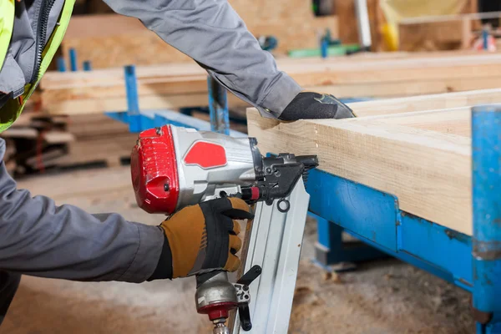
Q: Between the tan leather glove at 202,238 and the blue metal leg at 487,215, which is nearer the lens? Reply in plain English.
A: Should be the blue metal leg.
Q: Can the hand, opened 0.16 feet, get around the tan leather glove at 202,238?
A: Nope
